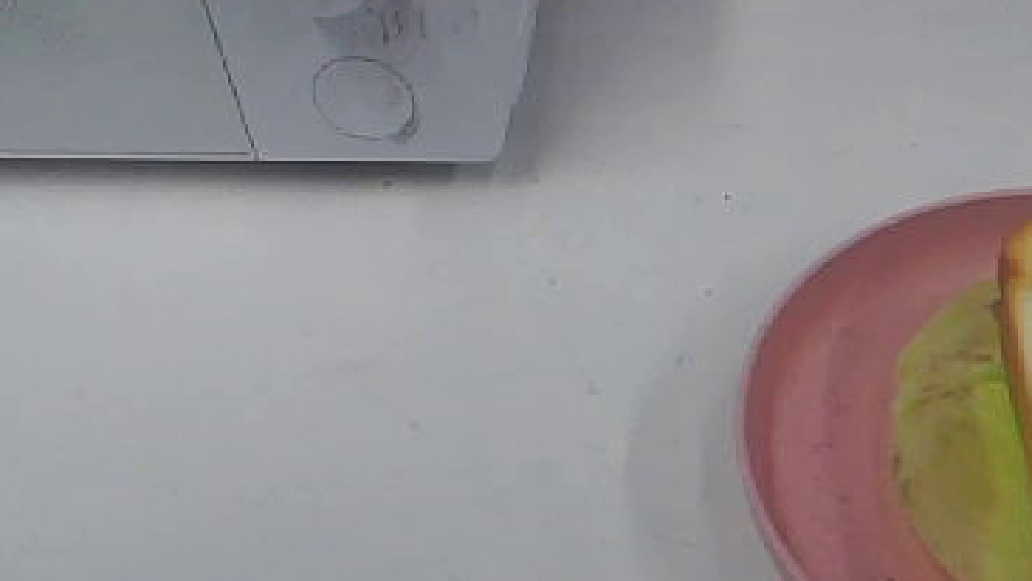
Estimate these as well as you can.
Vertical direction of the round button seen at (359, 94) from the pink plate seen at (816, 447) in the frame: up
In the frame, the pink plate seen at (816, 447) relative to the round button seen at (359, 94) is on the right.
